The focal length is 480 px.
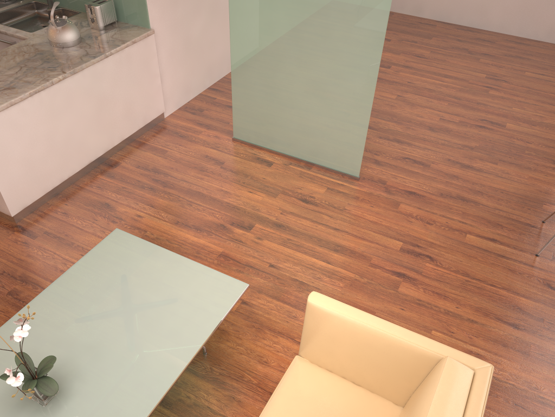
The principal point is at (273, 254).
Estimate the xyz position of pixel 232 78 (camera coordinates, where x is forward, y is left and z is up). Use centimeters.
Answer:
(427, 37, 157)

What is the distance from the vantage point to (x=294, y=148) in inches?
174

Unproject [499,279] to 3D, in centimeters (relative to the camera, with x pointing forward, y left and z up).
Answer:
(348, -164, -18)

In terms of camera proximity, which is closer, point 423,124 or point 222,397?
point 222,397

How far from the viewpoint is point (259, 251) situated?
3611 mm

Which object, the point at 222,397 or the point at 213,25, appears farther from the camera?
the point at 213,25

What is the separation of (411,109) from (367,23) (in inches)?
79.7

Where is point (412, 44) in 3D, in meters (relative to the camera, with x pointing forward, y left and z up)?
(6.57, -1.91, 2.88)

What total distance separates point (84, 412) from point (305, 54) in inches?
120

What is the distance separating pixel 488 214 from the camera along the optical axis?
13.2 feet

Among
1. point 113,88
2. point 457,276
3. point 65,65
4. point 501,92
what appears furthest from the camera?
point 501,92

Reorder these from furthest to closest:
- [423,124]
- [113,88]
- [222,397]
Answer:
[423,124]
[113,88]
[222,397]

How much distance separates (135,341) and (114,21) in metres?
3.38

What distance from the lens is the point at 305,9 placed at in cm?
357

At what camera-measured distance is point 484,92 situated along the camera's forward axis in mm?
5605

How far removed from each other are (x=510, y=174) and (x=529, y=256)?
3.63 feet

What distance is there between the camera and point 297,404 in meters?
2.28

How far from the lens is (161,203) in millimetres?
3978

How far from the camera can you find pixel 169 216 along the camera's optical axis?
386 centimetres

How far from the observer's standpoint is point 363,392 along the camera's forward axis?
236 cm

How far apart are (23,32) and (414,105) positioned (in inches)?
155

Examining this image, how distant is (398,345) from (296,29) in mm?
2688

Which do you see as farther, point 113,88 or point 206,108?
point 206,108
